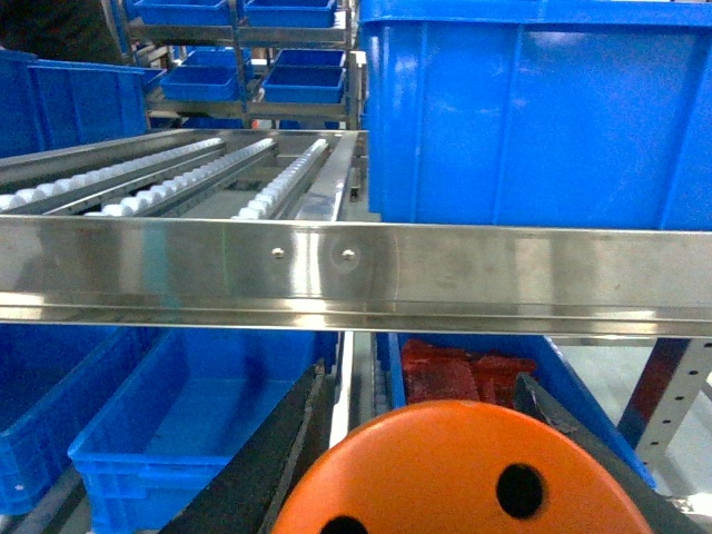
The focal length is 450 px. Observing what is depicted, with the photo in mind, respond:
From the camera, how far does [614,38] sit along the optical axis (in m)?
0.302

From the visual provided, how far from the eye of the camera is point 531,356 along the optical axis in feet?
3.253

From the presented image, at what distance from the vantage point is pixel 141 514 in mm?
685

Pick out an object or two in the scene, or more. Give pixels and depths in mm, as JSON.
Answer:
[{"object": "large bright-blue crate", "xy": [534, 124], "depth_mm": 326}, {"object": "orange cap", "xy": [456, 480], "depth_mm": 59}]

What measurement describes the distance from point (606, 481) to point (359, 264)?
29.7 cm

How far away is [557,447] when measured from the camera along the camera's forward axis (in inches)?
2.85

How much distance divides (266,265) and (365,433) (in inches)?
12.24

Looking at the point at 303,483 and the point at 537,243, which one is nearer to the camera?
the point at 303,483

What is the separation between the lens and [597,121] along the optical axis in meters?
0.325

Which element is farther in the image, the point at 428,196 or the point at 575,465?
the point at 428,196

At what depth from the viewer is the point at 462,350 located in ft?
3.280

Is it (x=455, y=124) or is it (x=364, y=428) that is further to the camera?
(x=455, y=124)

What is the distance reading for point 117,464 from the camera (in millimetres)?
637

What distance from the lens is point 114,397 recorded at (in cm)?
75.2

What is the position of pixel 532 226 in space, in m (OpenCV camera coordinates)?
(0.134, -0.039, 0.357)

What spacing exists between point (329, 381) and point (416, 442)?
0.037 m

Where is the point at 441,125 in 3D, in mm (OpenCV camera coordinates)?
(57, -111, 328)

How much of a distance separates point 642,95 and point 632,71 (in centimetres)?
1.9
